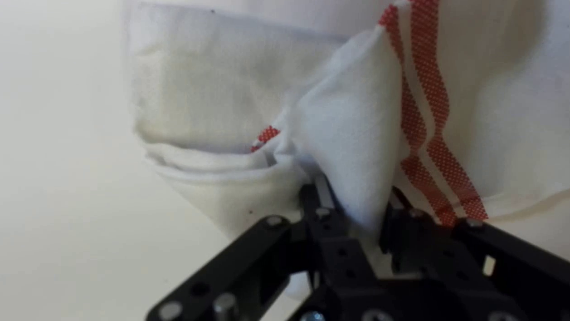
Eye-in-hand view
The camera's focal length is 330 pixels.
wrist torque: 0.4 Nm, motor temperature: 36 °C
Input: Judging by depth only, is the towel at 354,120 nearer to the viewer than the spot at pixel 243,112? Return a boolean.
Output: true
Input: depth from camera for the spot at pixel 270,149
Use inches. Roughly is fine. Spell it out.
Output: six inches
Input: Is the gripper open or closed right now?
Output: The gripper is closed on a fold of the cloth.
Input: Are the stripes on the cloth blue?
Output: No, they're red.
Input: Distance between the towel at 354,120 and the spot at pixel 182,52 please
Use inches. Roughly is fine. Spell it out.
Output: three inches
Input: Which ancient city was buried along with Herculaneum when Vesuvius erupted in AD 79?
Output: Pompeii
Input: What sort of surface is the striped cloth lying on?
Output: The cloth is on a plain, whitish surface.
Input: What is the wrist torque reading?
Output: 0.4 Nm
